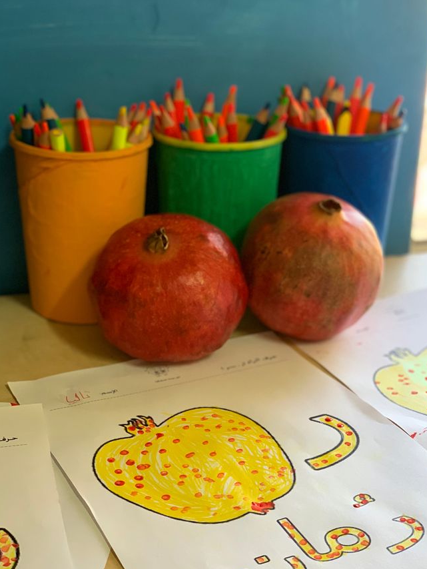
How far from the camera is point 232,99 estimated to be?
2.24 feet

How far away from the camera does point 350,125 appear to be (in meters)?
0.73

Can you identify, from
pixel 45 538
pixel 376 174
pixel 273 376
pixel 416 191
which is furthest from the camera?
pixel 416 191

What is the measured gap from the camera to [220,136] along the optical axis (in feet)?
2.22

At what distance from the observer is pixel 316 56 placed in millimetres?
749

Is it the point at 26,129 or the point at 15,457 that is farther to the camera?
the point at 26,129

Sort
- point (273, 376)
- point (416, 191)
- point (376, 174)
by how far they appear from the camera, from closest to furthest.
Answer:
point (273, 376), point (376, 174), point (416, 191)

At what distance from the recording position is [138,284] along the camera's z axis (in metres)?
0.56

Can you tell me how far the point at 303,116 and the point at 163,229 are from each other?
231mm

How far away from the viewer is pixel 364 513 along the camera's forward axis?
43 centimetres

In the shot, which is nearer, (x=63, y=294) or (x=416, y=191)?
(x=63, y=294)

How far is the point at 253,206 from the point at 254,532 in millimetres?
353

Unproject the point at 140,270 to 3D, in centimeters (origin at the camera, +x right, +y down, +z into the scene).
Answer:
(-6, -1, 56)

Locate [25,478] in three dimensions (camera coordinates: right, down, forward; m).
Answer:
(-0.12, 0.13, 0.44)

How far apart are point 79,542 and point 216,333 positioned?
22 cm

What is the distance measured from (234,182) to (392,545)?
370 mm

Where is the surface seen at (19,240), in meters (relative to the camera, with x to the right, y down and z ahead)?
(-0.20, -0.05, 0.71)

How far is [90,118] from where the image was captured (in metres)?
0.68

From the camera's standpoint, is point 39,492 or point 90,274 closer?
point 39,492

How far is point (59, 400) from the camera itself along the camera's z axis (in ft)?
1.77

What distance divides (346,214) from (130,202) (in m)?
0.20

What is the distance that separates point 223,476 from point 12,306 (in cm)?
34

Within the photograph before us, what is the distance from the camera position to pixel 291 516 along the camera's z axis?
0.43 meters
